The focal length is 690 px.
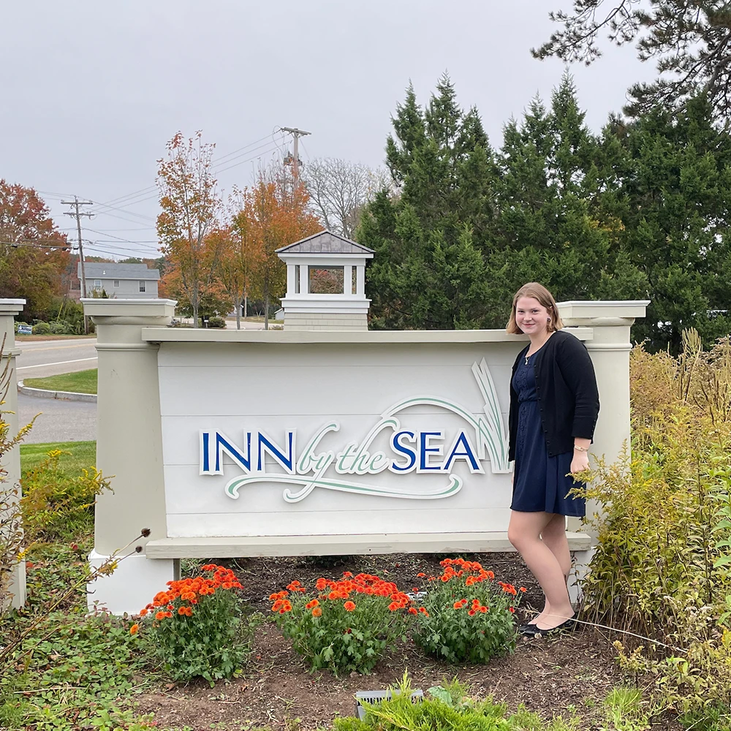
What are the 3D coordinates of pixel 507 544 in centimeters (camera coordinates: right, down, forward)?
(75, 95, 362)

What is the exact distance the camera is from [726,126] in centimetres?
1231

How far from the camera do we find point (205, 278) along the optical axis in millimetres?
18656

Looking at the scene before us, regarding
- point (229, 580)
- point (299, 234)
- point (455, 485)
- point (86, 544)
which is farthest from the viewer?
point (299, 234)

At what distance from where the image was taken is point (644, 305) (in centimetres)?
362

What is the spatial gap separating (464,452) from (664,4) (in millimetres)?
11052

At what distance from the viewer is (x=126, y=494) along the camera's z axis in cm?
356

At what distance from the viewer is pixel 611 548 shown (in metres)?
3.30

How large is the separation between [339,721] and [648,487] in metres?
1.74

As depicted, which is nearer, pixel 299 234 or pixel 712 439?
pixel 712 439

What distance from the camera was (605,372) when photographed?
12.2 feet

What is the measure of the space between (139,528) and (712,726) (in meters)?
2.70

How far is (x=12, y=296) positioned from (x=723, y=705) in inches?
1757

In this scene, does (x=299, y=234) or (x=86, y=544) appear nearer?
(x=86, y=544)

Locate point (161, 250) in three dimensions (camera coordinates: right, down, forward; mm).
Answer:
(-5261, -2975, 17703)

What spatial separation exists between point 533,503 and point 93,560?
89.3 inches

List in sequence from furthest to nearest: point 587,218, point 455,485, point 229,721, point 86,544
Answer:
point 587,218 → point 86,544 → point 455,485 → point 229,721

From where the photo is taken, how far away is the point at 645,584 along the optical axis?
9.64 feet

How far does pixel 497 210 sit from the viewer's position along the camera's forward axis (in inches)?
535

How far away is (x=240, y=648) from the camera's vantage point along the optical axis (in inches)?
118

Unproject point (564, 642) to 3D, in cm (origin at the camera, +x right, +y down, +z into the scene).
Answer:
(96, 133, 329)

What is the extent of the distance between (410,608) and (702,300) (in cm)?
1013
